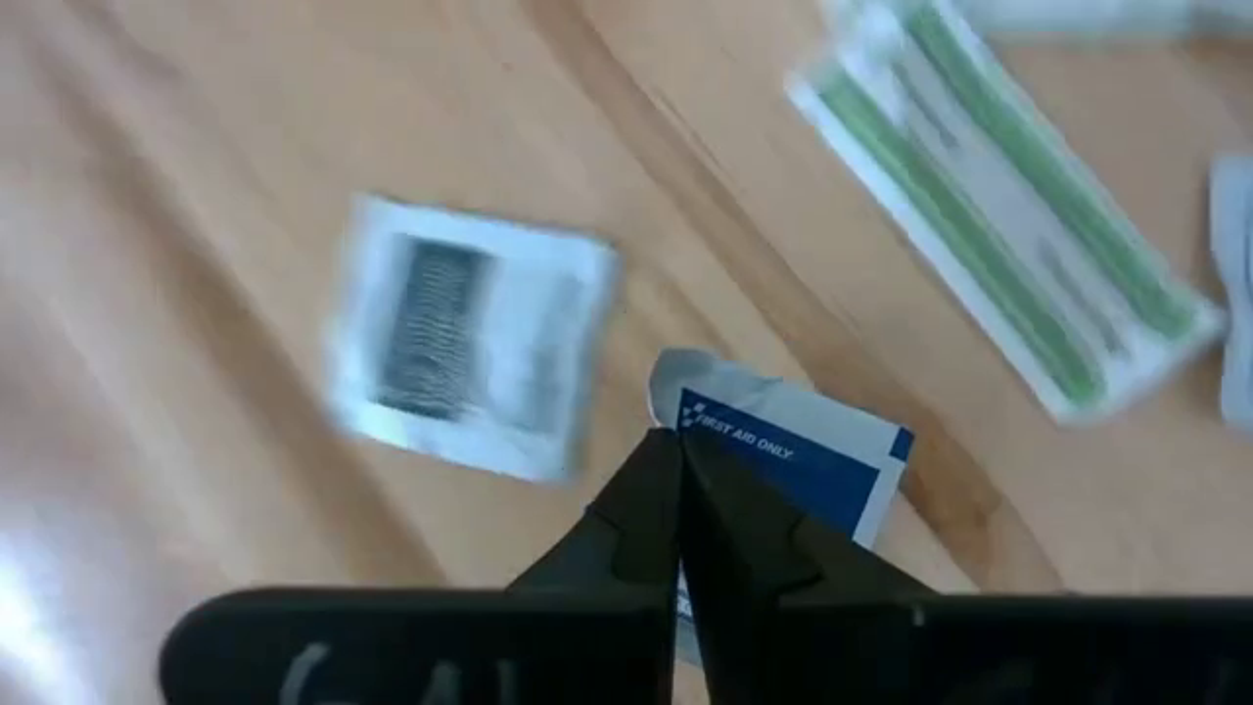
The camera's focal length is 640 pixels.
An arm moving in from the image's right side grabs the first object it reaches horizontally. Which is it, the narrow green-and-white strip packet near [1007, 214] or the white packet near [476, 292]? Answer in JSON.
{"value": "the narrow green-and-white strip packet"}
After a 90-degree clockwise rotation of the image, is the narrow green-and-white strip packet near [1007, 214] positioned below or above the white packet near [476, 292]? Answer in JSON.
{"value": "below"}
